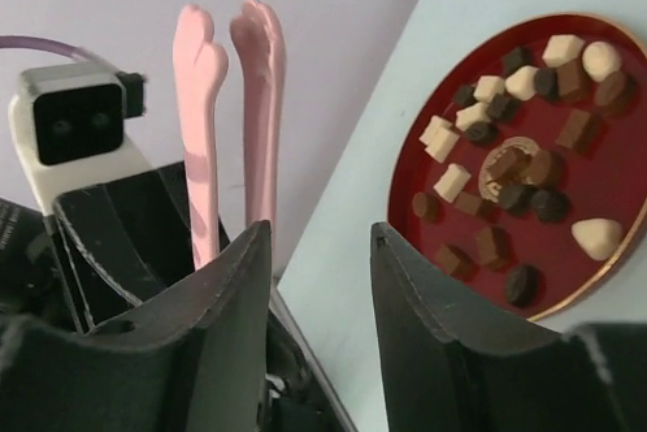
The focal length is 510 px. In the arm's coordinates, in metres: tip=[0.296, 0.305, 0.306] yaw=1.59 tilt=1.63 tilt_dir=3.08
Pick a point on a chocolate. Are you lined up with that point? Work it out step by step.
Chocolate: at (613, 93)
Spot straight below the gripper: right of the image
Gap right in the image ≈ 0.032 m, ignoring height (the point only appears left of the landing spot because of the viewpoint)
Gap up in the image ≈ 0.231 m
Image right, in the arm's axes = (cos(yaw), sin(yaw)) = (cos(1.59), sin(1.59)) = (-0.019, 1.000)
Image up, in the arm's axes = (-sin(yaw), cos(yaw)) = (-1.000, -0.019)
Move = gap right · image right + gap up · image up = 0.032 · (-0.019, 1.000) + 0.231 · (-1.000, -0.019) = (-0.232, 0.028) m
Goal = tip + move = (0.296, 0.305) + (-0.232, 0.028) = (0.064, 0.333) m
Distance to move = √((-0.232)² + 0.028²) = 0.234 m
Lined up (within 0.02 m)? 0.234 ≥ 0.02, so no
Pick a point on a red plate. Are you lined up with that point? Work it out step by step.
Red plate: at (613, 182)
Spot straight below the gripper: right of the image
Gap right in the image ≈ -0.005 m
Gap up in the image ≈ 0.172 m
Image right, in the arm's axes = (cos(yaw), sin(yaw)) = (cos(1.59), sin(1.59)) = (-0.019, 1.000)
Image up, in the arm's axes = (-sin(yaw), cos(yaw)) = (-1.000, -0.019)
Move = gap right · image right + gap up · image up = -0.005 · (-0.019, 1.000) + 0.172 · (-1.000, -0.019) = (-0.172, -0.008) m
Goal = tip + move = (0.296, 0.305) + (-0.172, -0.008) = (0.124, 0.297) m
Distance to move = √((-0.172)² + (-0.008)²) = 0.172 m
Lined up (within 0.02 m)? 0.172 ≥ 0.02, so no
